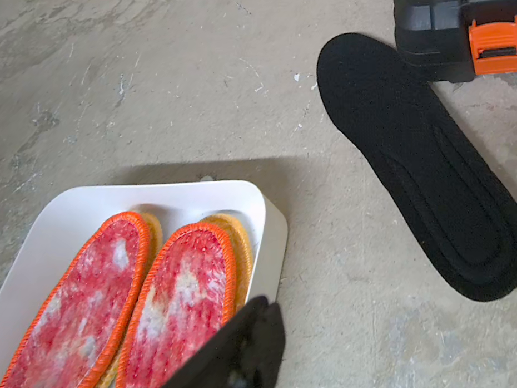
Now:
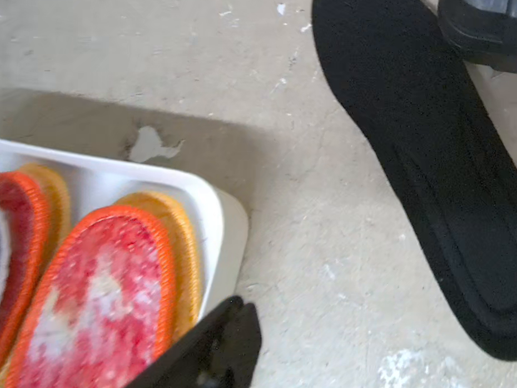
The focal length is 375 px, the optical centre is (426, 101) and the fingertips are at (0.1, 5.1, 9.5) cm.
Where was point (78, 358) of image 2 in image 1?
[169, 336]
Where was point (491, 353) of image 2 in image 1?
[471, 298]
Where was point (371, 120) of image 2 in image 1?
[363, 138]
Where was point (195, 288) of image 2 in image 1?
[248, 279]
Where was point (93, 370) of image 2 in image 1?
[179, 345]
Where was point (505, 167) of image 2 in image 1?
[469, 154]
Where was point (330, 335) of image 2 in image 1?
[343, 309]
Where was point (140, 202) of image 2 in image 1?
[209, 221]
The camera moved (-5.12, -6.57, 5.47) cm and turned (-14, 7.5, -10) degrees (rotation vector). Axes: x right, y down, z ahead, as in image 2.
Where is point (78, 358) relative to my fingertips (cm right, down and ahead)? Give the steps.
Match in image 1: (169, 336)
Lens distortion: small
Corrected for the turn = (169, 336) rotated by (14, -7.5, 10) degrees = (92, 191)
Parallax in y = 191 - 358 = -167 px
Pixels from centre = 191 - 101 = 90 px
Depth = (focal length * move down - pixels from centre * move ahead) / parallax = (375 * (-6.57) - 90 * 5.47) / (-167) = (-2463.75 - 492.3) / (-167) = -2956.05 / (-167) = 17.7 cm
Right of the camera ≈ -16.5 cm
Down from the camera ≈ 11.3 cm
Offset = (right, down, depth) - fingertips = (-16.5, 11.3, 17.7) - (0.1, 5.1, 9.5) = (-16.6, 6.2, 8.2) cm
Would the fingertips close on that exact spot? no
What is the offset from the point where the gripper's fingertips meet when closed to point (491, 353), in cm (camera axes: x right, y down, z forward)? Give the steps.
Match in image 1: (471, 298)
Lens distortion: small
Corrected for the turn = (471, 298) rotated by (14, -7.5, 10) degrees = (396, 193)
Parallax in y = 193 - 353 = -160 px
Pixels from centre = 193 - 101 = 92 px
Depth = (focal length * move down - pixels from centre * move ahead) / parallax = (375 * (-6.57) - 92 * 5.47) / (-160) = (-2463.75 - 503.24) / (-160) = -2966.99 / (-160) = 18.5 cm
Right of the camera ≈ 3.2 cm
Down from the camera ≈ 11.6 cm
Offset = (right, down, depth) - fingertips = (3.2, 11.6, 18.5) - (0.1, 5.1, 9.5) = (3.1, 6.5, 9.0) cm
Would the fingertips close on that exact spot? no
